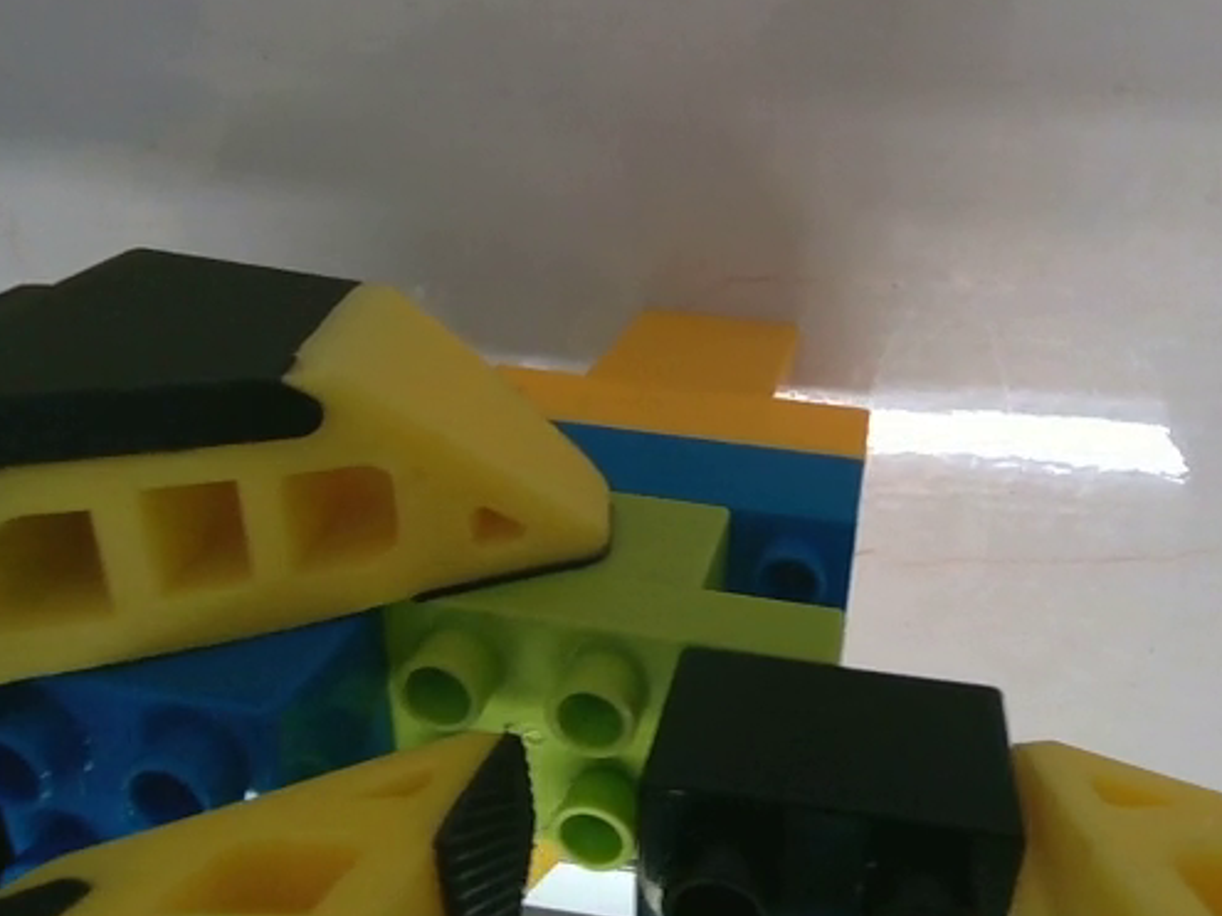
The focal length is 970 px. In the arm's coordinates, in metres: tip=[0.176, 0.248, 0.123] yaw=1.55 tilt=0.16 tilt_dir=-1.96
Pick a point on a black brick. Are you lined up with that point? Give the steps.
Black brick: at (828, 793)
Spot straight below the gripper: (764, 781)
Error right in the image ≈ 0.007 m
Error up in the image ≈ 0.009 m
Image right, in the arm's axes = (cos(yaw), sin(yaw)) = (cos(1.55), sin(1.55)) = (0.021, 1.000)
Image up, in the arm's axes = (-sin(yaw), cos(yaw)) = (-1.000, 0.021)
Move = error right × image right + error up × image up = 0.007 × (0.021, 1.000) + 0.009 × (-1.000, 0.021) = (-0.009, 0.007) m
Goal = tip + move = (0.176, 0.248) + (-0.009, 0.007) = (0.167, 0.255) m
Distance to move = √((-0.009)² + 0.007²) = 0.011 m
Lined up (within 0.02 m)? 0.011 < 0.02, so yes
